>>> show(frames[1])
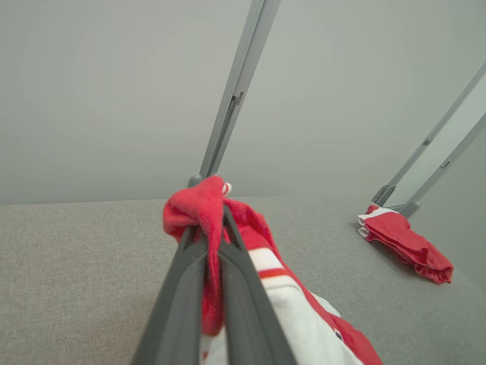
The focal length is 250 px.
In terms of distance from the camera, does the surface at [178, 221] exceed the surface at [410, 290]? No.
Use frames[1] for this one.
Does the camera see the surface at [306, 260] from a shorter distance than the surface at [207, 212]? No.
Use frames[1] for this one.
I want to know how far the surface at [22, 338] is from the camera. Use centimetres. 18.6 centimetres.
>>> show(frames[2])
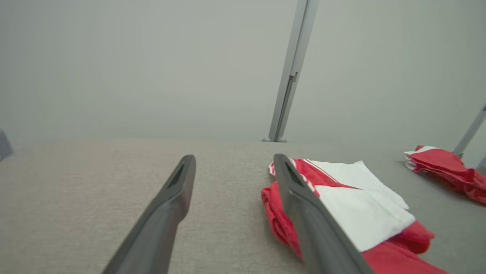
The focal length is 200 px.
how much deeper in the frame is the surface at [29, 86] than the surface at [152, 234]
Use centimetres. 50.8 centimetres.
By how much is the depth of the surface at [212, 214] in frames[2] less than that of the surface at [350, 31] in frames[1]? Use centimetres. 47.2 centimetres.
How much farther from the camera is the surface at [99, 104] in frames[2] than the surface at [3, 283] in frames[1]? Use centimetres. 41.5 centimetres.
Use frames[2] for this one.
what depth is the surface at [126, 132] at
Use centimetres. 68.5 centimetres.
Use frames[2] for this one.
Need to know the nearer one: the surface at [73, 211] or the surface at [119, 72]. The surface at [73, 211].
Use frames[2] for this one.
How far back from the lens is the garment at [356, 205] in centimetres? 23.3 centimetres.
